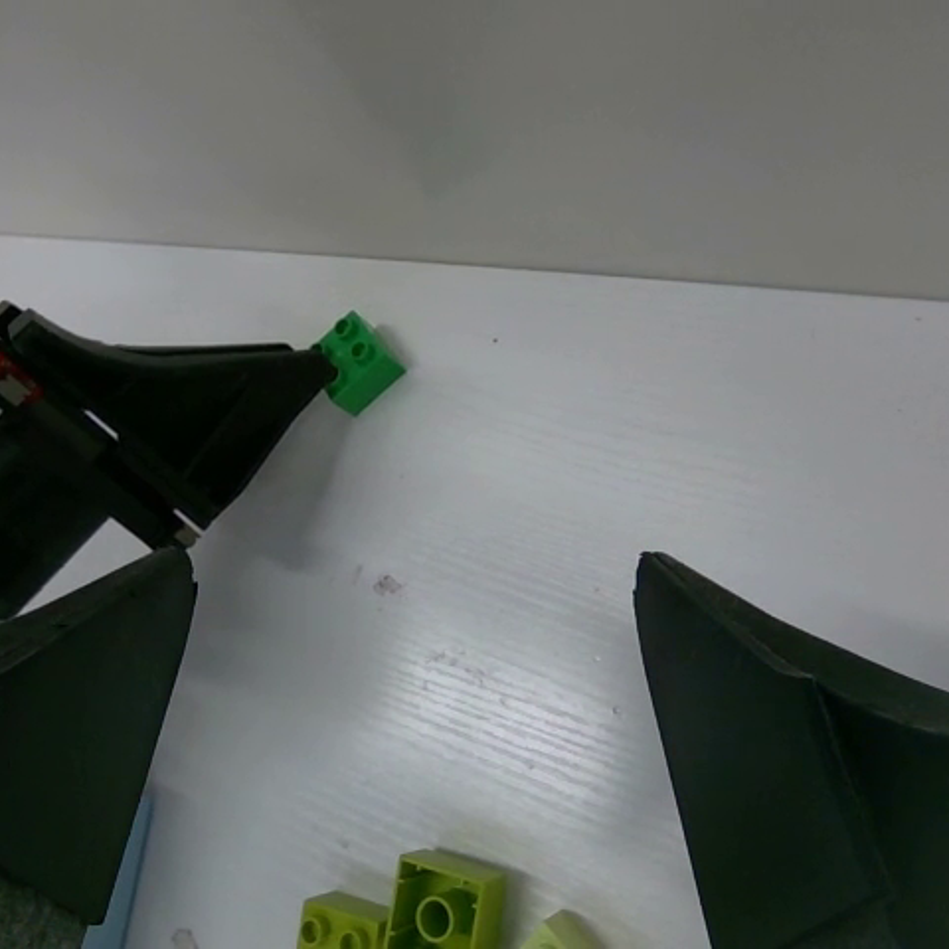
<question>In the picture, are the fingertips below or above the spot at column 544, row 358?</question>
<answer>Below.</answer>
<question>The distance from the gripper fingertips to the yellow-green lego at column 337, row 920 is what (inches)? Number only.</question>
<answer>7</answer>
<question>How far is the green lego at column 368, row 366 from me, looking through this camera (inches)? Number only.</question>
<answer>13</answer>
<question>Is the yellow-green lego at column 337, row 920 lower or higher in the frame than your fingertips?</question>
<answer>Lower.</answer>
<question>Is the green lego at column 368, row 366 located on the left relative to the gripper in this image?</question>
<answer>Yes.</answer>
